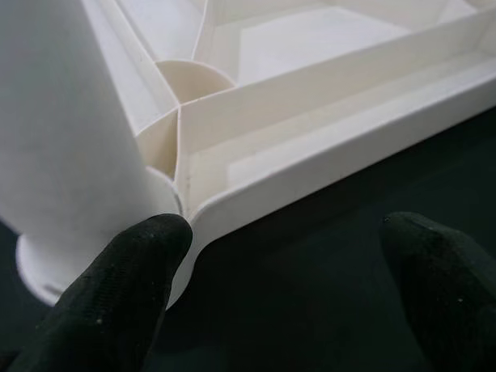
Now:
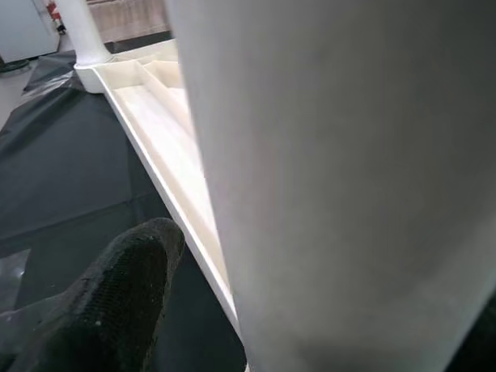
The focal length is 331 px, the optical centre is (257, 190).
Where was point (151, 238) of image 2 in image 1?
on the gripper
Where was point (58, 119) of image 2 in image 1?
out of view
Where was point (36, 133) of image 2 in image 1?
out of view
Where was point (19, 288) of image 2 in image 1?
out of view
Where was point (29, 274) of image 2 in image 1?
out of view
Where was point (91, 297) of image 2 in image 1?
on the gripper
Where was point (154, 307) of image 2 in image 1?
on the gripper
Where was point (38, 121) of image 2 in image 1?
out of view
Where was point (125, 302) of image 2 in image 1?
on the gripper
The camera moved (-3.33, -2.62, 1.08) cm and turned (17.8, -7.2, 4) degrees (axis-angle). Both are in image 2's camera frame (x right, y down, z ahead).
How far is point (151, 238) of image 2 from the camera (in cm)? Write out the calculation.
In image 1: it moves with the camera, so can't triangulate
Depth ≈ 8.2 cm
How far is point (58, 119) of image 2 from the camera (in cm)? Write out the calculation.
In image 1: out of view, so can't triangulate
Depth ≈ 43.1 cm
